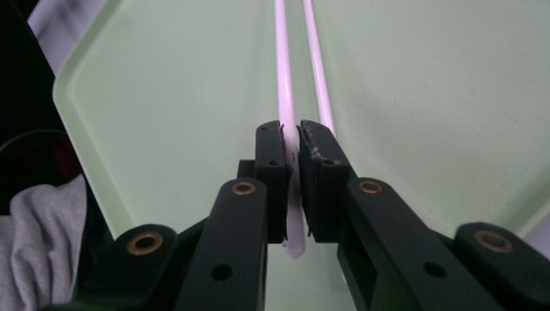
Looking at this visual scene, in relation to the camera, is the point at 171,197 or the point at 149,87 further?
the point at 149,87

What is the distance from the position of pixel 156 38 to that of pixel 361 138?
0.691 ft

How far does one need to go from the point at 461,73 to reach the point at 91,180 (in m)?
0.26

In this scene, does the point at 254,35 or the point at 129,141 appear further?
the point at 129,141

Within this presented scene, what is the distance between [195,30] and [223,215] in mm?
207

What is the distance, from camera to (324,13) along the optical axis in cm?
16.9

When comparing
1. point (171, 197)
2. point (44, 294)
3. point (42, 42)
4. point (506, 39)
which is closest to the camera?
point (506, 39)

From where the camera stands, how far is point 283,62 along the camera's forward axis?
0.534ft

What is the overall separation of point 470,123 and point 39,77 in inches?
19.37

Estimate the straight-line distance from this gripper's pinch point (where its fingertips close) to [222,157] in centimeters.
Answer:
7.8

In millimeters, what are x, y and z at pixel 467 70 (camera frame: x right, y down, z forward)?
(85, -37, 124)

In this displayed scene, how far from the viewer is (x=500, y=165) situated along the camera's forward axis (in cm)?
10.9

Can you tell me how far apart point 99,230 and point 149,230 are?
9.09 inches

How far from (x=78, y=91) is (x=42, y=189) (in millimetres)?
122

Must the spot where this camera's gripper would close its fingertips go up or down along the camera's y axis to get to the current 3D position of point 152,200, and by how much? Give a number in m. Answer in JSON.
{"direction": "down", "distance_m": 0.026}

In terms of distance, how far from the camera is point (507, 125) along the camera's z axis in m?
0.11

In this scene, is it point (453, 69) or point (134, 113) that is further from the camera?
point (134, 113)

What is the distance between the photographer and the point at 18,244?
0.23m

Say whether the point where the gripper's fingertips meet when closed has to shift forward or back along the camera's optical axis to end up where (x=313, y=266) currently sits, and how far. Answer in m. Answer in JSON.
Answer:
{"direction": "forward", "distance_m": 0.021}

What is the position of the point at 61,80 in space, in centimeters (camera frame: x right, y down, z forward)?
(-23.3, -8.1, 30.6)

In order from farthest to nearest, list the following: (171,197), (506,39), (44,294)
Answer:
(44,294)
(171,197)
(506,39)

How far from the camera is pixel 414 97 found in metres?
0.13

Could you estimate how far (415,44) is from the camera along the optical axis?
0.14 metres

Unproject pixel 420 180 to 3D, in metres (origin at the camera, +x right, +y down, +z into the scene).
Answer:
(0.063, 0.011, 0.121)

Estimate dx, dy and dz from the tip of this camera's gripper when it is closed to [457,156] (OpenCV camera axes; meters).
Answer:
(0.068, -0.006, 0.005)

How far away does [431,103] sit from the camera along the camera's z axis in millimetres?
128

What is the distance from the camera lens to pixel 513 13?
0.12 m
